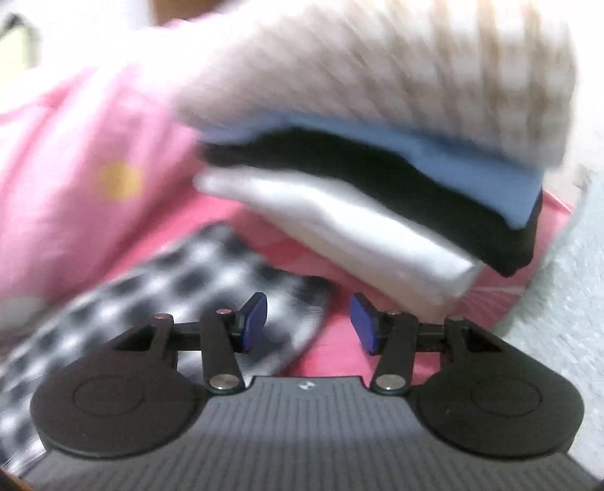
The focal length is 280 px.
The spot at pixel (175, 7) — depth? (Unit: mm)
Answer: 1372 millimetres
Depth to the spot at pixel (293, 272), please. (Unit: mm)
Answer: 210 millimetres
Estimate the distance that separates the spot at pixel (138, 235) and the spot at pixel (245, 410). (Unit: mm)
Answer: 311 millimetres
